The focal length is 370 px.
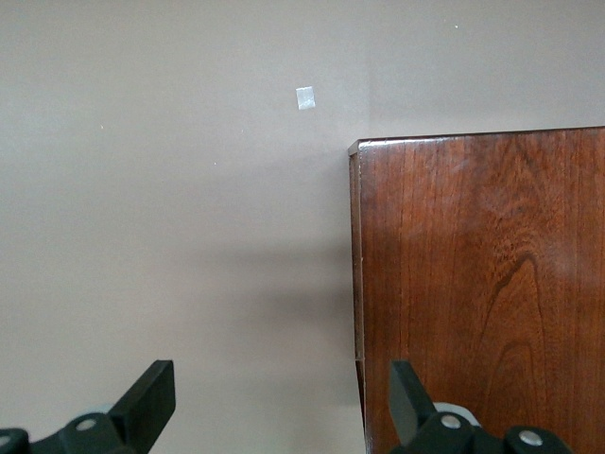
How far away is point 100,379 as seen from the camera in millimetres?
632

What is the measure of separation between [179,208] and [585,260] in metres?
0.518

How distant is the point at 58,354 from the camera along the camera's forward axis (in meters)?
0.628

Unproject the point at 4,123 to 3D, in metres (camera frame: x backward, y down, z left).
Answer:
(-0.562, -0.167, 0.466)

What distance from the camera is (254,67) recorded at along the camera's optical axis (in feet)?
1.728

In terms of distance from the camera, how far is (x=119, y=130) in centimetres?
55.4

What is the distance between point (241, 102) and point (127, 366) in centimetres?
47.9

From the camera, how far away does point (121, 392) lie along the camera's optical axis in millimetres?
633

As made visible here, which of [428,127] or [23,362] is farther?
[23,362]

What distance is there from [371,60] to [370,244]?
305mm

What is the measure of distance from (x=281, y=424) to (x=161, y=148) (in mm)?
497

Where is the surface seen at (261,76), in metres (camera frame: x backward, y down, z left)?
(-0.528, -0.224, 0.064)

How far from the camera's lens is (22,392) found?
64.6 centimetres

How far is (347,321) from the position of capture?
0.586 meters

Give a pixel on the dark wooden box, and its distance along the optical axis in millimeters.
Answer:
[482, 284], 353 millimeters

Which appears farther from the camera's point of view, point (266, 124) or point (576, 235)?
point (266, 124)

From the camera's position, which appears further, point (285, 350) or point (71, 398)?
point (71, 398)

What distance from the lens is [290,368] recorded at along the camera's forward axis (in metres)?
0.607
